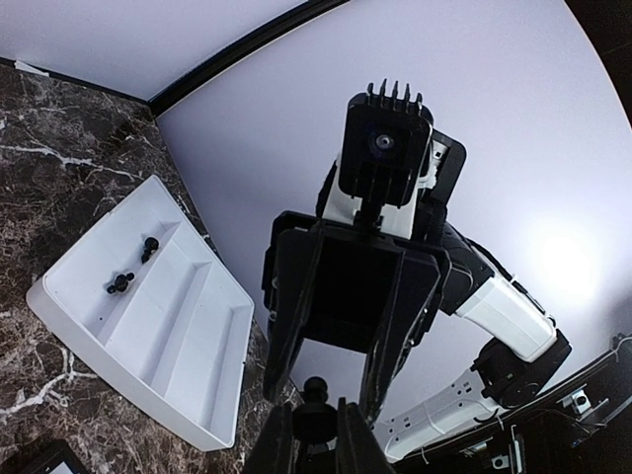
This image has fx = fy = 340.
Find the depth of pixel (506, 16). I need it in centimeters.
53 centimeters
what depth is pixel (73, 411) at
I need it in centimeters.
22 centimeters
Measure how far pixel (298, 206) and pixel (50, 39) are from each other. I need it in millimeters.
526 millimeters
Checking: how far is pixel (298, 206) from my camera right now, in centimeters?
66 centimeters
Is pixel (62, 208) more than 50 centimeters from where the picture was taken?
no
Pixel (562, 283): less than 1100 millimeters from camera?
yes
